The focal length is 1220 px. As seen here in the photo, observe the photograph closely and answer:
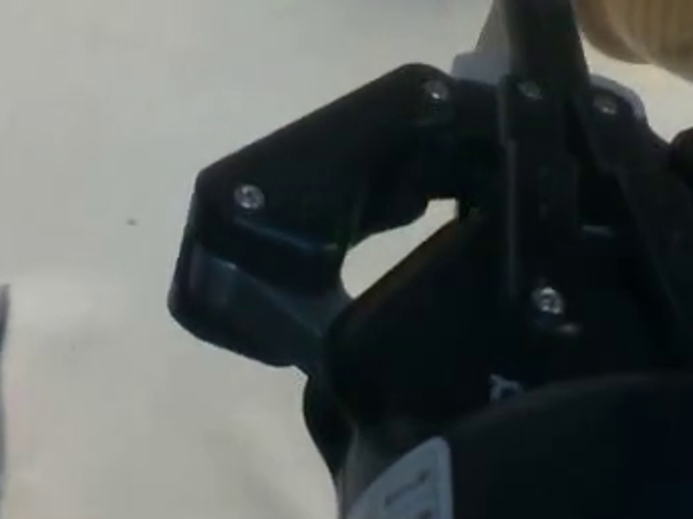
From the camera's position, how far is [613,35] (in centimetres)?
50.4

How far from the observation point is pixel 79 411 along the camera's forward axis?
71.3cm

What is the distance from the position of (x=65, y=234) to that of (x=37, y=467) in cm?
16.5

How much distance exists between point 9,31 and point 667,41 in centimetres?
28.6

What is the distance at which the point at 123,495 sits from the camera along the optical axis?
774mm

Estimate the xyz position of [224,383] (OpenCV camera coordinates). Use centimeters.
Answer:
(-7.4, 7.5, 74.9)

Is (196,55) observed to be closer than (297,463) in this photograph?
Yes

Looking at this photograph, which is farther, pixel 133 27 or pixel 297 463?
pixel 297 463

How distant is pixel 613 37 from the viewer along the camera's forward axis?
505 millimetres

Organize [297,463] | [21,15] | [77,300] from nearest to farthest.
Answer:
[21,15] → [77,300] → [297,463]

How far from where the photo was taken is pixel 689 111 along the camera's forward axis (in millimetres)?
761

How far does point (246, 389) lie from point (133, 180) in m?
0.187

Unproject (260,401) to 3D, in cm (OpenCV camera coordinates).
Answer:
(-5.4, 8.9, 77.3)

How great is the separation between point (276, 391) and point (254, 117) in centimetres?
21.1

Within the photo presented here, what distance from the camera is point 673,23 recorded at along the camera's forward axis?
475mm

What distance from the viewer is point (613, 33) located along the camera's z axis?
1.650 feet

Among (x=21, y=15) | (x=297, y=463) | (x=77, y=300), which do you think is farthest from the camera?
(x=297, y=463)

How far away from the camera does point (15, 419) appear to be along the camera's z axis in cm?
68.8

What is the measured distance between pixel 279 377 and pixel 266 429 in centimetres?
4.5

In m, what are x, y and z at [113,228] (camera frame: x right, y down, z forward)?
(-0.121, -0.016, 0.641)

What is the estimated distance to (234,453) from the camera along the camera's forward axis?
0.794 m

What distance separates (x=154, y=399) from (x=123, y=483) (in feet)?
0.228

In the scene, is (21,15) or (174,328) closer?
(21,15)
